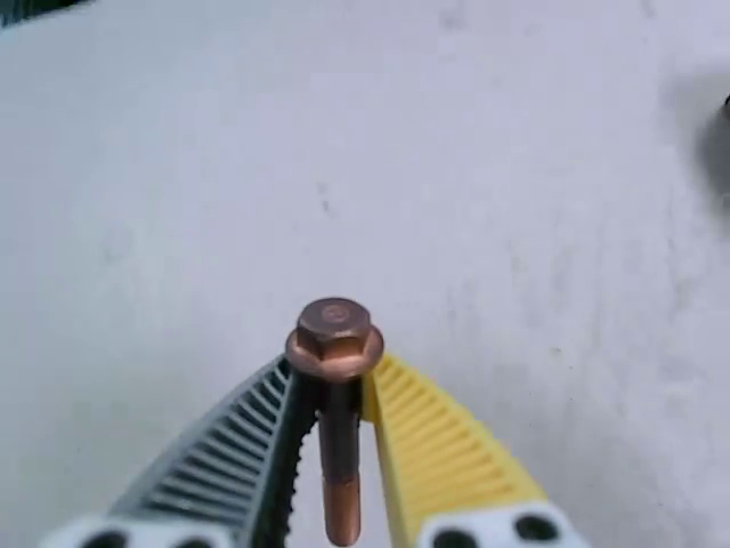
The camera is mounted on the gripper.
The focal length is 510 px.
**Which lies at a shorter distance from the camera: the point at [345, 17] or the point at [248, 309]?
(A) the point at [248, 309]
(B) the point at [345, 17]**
A

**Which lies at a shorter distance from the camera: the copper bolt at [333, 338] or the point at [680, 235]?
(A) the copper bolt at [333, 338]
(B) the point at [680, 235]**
A

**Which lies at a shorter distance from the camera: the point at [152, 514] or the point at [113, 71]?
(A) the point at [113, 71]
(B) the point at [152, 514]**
B

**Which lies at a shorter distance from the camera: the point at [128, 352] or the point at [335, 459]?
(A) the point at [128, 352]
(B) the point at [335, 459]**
B

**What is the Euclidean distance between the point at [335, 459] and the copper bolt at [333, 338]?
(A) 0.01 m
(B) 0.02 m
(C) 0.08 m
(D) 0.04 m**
D

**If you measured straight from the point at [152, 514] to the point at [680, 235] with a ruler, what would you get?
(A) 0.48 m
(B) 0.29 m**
B

